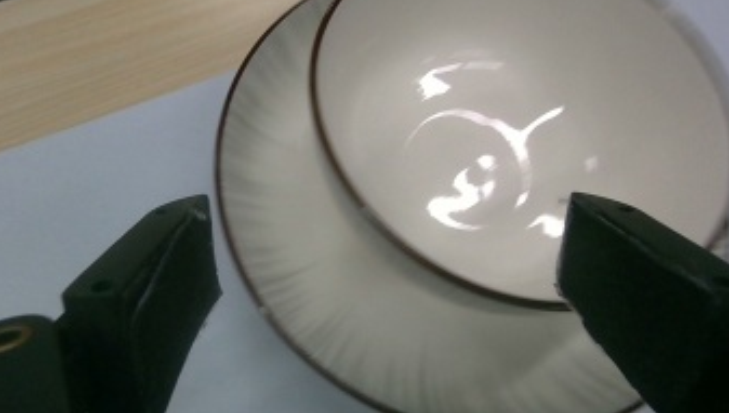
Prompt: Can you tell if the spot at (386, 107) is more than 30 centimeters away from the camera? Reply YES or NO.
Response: NO

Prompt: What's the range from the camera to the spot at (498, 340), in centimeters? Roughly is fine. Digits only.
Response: 17

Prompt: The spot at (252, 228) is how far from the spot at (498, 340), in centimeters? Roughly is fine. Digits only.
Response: 9

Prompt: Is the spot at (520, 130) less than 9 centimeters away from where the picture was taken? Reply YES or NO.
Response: NO

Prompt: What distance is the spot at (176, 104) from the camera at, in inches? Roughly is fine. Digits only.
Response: 8

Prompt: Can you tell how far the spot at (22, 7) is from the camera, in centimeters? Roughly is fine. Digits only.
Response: 23

